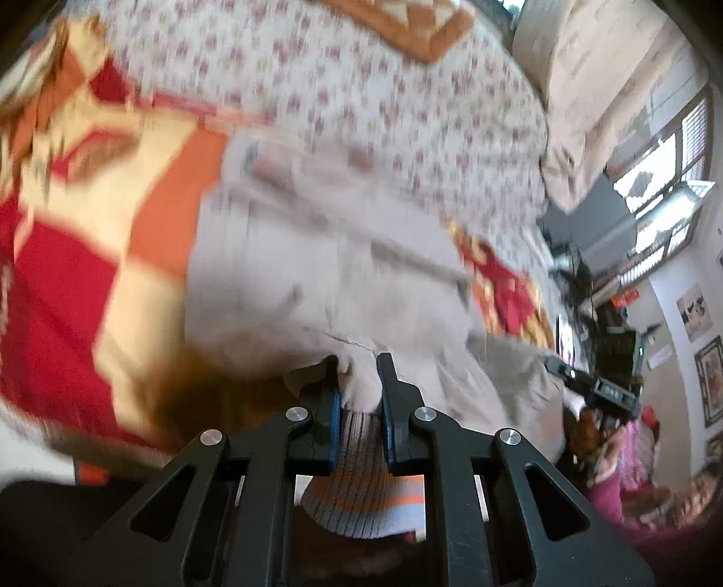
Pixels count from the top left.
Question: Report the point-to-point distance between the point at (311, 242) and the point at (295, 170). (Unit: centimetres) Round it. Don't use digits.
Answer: Nine centimetres.

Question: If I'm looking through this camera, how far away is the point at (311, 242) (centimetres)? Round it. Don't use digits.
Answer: Thirty centimetres.

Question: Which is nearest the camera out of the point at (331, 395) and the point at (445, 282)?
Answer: The point at (331, 395).

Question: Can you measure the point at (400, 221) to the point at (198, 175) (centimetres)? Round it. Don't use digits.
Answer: Thirty-one centimetres.

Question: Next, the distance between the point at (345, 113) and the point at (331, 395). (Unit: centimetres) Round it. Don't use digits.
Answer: Fifty-four centimetres.

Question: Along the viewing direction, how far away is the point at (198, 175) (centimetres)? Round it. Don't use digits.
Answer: Twenty-seven centimetres.

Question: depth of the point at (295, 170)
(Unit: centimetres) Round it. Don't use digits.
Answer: Thirty centimetres.

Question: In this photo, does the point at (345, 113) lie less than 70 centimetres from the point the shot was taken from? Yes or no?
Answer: Yes.

